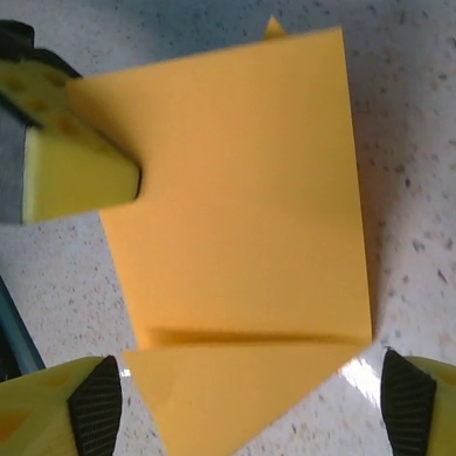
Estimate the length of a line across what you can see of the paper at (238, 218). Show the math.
Physical size ≈ 13.6 cm
Endpoints: (203, 54), (281, 413)
Apparent size = sqrt((281 - 203)^2 + (413 - 54)^2) = 367 px
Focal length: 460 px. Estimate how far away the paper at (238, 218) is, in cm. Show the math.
Depth = focal length * physical size / apparent size = 460 * 13.6 / 367 = 17.0 cm
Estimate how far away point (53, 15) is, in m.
0.40
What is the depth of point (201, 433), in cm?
19.3
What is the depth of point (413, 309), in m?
0.15
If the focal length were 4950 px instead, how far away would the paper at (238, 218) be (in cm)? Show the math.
Depth = focal length * physical size / apparent size = 4950 * 13.6 / 367 = 183.4 cm
